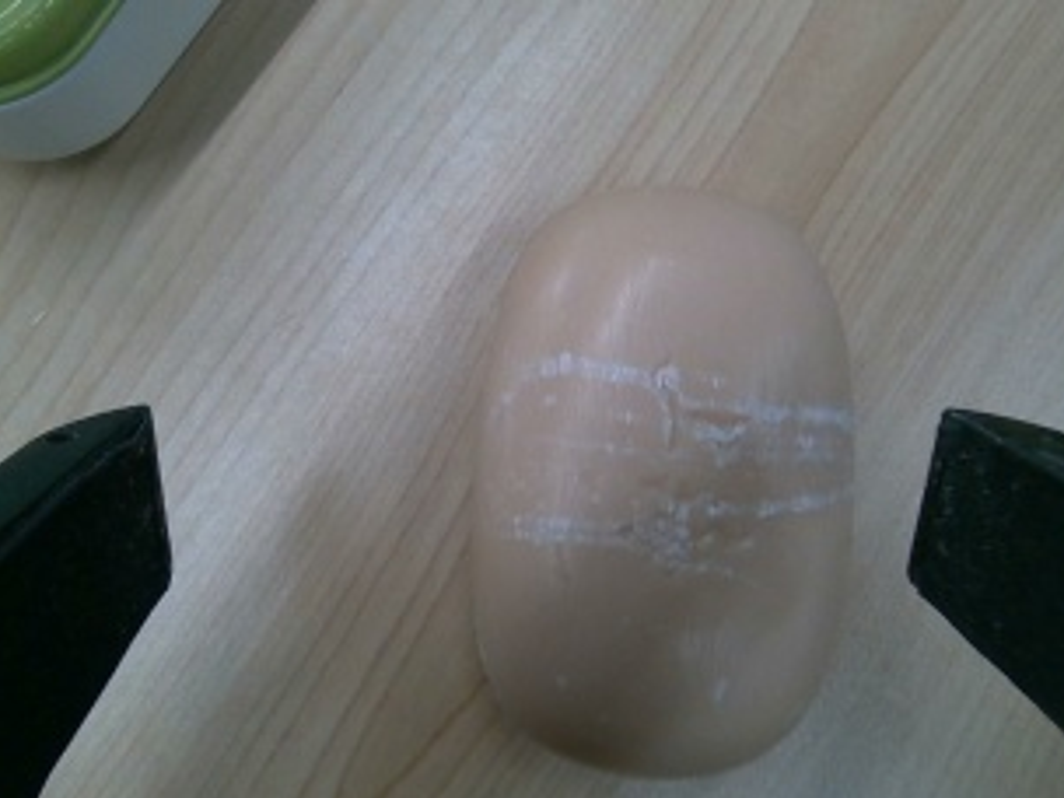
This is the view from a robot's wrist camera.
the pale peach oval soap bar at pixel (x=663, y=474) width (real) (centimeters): 5.4
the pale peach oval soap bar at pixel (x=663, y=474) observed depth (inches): 4.2
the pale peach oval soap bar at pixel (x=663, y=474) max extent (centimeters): 8.9
